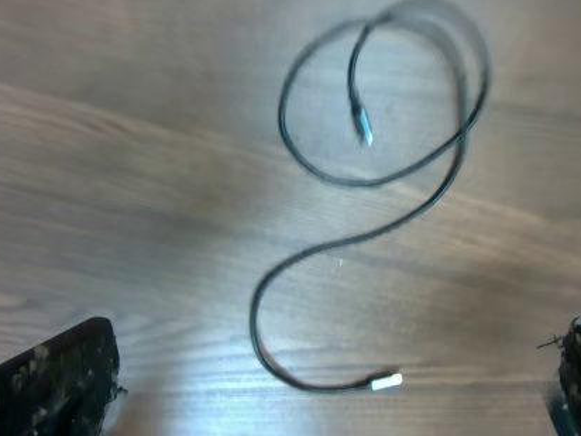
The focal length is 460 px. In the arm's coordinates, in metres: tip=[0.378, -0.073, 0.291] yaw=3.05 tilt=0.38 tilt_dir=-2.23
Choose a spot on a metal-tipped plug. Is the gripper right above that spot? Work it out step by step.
Metal-tipped plug: pixel (360, 113)
Where the gripper would land: (267, 172)
Error right in the image ≈ 0.079 m
Error up in the image ≈ 0.050 m
Image right, in the arm's axes = (cos(yaw), sin(yaw)) = (cos(3.05), sin(3.05)) = (-0.996, 0.091)
Image up, in the arm's axes = (-sin(yaw), cos(yaw)) = (-0.091, -0.996)
Move = error right * image right + error up * image up = 0.079 * (-0.996, 0.091) + 0.050 * (-0.091, -0.996) = (-0.083, -0.043) m
Goal = tip + move = (0.378, -0.073) + (-0.083, -0.043) = (0.295, -0.116) m
Distance to move = sqrt((-0.083)^2 + (-0.043)^2) = 0.093 m
Lined up (within 0.02 m)? 0.093 >= 0.02, so no
